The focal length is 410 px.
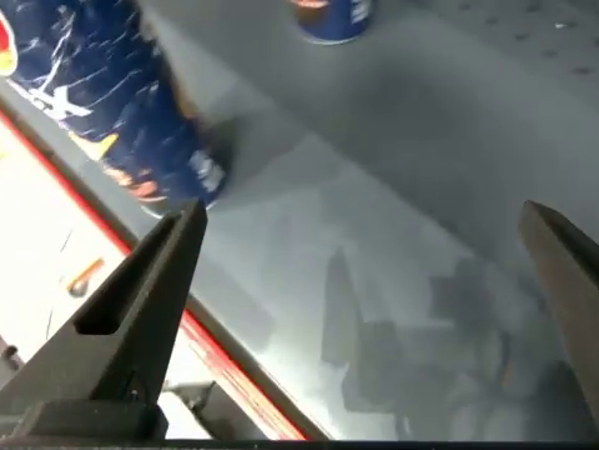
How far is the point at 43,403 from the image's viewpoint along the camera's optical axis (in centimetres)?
6.4

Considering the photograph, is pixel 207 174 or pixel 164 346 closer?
pixel 164 346

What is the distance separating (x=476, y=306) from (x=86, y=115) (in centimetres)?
23.4

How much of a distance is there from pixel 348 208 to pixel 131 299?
203 millimetres

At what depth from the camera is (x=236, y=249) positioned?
277 millimetres

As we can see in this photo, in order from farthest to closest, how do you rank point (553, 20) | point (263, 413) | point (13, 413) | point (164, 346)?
point (553, 20) > point (263, 413) > point (164, 346) > point (13, 413)

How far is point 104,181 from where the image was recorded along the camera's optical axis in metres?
0.309

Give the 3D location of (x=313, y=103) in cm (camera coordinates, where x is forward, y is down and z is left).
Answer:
(31.8, -9.5, -1.2)

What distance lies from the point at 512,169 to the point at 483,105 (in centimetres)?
5.6

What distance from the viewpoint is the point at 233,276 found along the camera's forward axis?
0.885 feet

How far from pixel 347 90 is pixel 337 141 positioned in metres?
0.048

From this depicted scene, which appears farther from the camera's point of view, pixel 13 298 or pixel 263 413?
pixel 13 298

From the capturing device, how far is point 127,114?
0.203 metres

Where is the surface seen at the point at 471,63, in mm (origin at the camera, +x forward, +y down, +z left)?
(311, -128, -136)

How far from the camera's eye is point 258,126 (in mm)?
315

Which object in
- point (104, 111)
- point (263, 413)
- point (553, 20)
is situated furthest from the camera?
point (553, 20)

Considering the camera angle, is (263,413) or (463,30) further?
(463,30)

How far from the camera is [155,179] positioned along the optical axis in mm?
244

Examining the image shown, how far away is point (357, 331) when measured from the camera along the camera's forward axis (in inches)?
9.69

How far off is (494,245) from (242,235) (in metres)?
0.167

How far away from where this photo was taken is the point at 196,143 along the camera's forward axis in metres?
0.250

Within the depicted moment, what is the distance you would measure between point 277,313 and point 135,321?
181mm

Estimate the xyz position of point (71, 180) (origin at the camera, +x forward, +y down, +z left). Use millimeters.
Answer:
(314, -33, 166)
